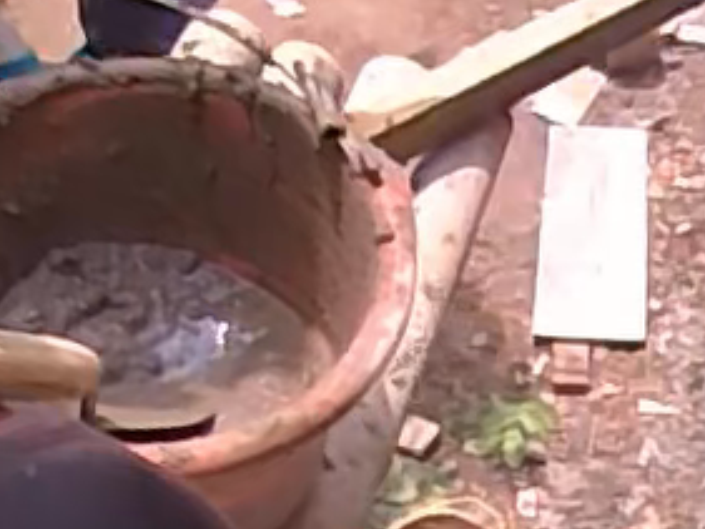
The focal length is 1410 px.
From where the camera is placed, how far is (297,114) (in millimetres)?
839

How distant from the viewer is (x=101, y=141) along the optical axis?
86.7 cm

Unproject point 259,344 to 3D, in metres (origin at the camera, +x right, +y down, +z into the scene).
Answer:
(-0.057, 0.050, 0.886)

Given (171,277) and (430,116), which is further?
(430,116)

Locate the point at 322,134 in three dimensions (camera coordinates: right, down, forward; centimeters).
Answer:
(-1.6, -7.3, 80.6)

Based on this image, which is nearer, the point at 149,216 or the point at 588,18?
the point at 149,216

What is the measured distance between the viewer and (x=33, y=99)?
0.85 meters

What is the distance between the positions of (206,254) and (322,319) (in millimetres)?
83

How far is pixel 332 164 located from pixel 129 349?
178mm

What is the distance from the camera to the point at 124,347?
34.89 inches

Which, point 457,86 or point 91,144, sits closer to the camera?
point 91,144

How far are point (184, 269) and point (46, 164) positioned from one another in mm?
102

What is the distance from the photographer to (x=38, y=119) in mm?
859

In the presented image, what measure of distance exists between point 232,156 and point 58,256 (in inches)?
4.96

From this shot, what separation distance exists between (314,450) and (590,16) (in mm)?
471

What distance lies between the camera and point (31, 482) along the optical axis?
0.40 metres

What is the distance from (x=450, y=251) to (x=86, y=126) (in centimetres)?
30.6

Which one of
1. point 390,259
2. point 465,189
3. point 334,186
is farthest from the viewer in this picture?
point 465,189

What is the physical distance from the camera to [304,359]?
2.846 ft

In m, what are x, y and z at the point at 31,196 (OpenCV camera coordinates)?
(-0.192, -0.040, 0.875)

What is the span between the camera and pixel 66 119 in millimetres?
859

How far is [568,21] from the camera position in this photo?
3.762 feet

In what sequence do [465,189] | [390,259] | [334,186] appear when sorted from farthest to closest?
1. [465,189]
2. [334,186]
3. [390,259]
